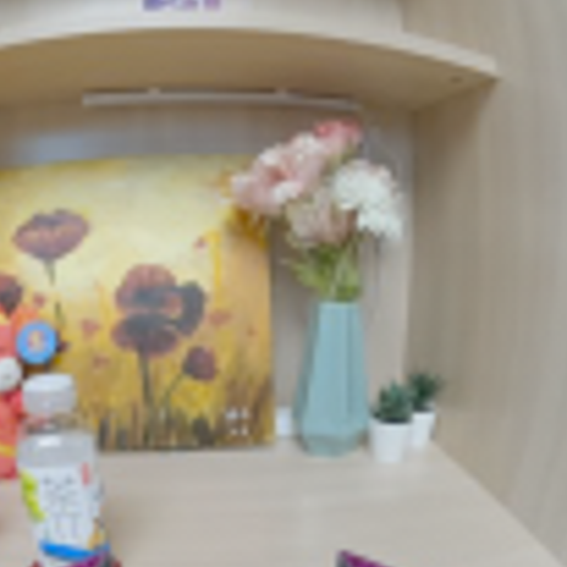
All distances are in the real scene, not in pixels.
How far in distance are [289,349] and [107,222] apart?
0.322 m

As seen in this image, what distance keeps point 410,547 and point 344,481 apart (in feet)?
0.485

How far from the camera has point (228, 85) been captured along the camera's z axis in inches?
25.18

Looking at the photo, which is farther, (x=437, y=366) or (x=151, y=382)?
(x=437, y=366)

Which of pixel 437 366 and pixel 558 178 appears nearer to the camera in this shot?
pixel 558 178

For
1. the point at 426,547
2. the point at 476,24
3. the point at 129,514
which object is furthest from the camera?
the point at 476,24

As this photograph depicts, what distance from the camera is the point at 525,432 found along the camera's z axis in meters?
0.464

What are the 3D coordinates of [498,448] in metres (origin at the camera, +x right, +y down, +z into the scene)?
(0.262, 0.182, 0.509)

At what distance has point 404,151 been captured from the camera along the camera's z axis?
0.738 metres

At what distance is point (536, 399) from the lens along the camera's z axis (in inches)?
17.80

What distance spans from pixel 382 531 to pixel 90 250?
1.618 feet

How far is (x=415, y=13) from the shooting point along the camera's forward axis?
2.181 ft

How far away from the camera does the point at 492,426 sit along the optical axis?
0.526 metres

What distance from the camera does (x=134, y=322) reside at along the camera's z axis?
60.2 cm

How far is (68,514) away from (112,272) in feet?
1.195

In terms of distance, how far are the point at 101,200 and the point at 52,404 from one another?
0.384 metres

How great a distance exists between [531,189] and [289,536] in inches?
17.39

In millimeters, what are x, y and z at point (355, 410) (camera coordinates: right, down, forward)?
(95, 160, 604)

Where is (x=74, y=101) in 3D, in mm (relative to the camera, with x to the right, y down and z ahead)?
(-295, -284, 634)

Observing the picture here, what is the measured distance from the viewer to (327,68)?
21.98 inches

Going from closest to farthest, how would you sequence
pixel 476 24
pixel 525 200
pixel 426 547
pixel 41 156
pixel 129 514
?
1. pixel 426 547
2. pixel 129 514
3. pixel 525 200
4. pixel 476 24
5. pixel 41 156

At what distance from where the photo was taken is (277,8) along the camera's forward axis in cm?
67.6

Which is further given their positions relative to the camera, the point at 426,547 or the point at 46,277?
the point at 46,277
